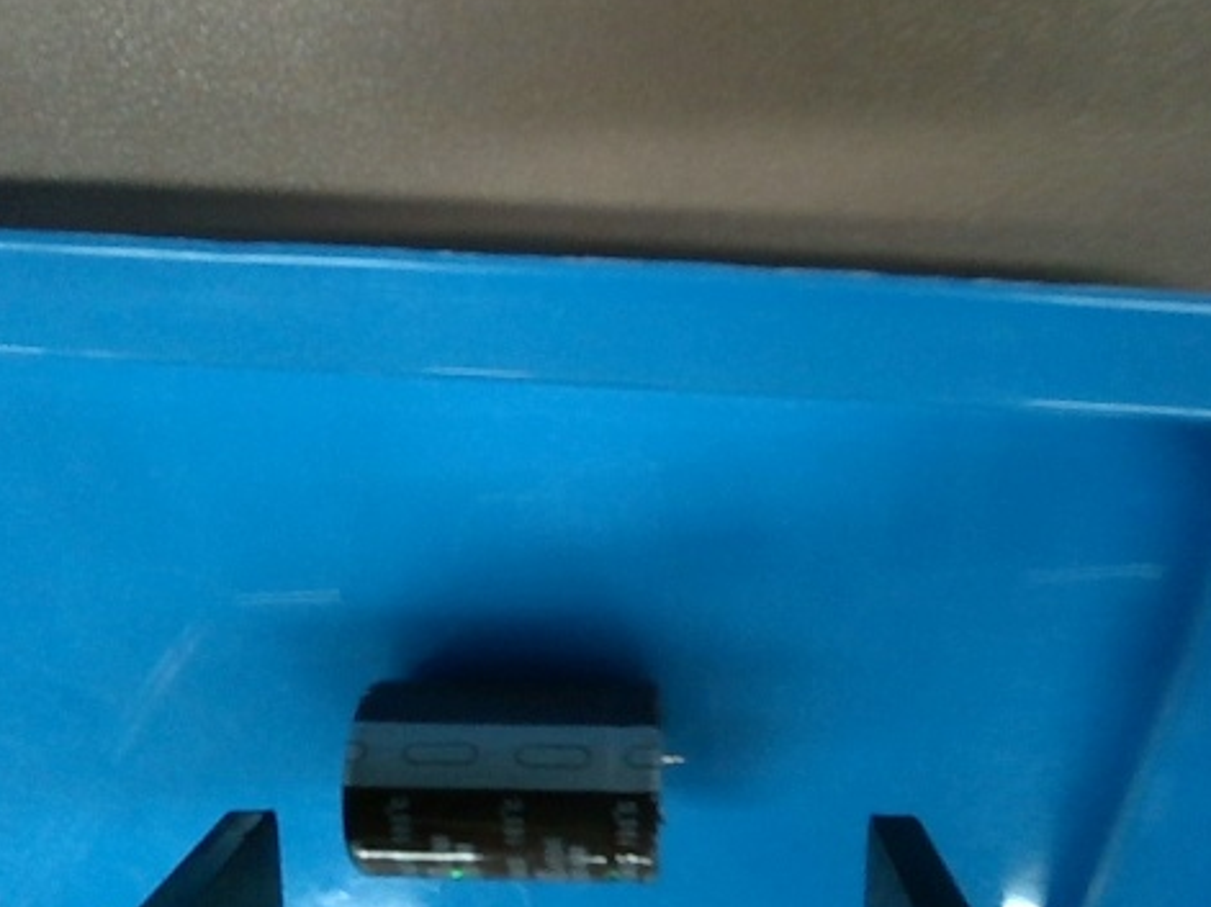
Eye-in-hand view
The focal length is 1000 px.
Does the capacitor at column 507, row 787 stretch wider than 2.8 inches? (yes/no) No
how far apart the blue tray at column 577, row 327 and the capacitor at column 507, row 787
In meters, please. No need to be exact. approx 0.07 meters
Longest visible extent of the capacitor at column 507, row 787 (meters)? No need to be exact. My estimate is 0.05 meters.
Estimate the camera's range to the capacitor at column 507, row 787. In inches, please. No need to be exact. It's about 6 inches away.
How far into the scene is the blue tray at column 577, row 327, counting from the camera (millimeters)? Roughly 106 millimeters from the viewpoint.
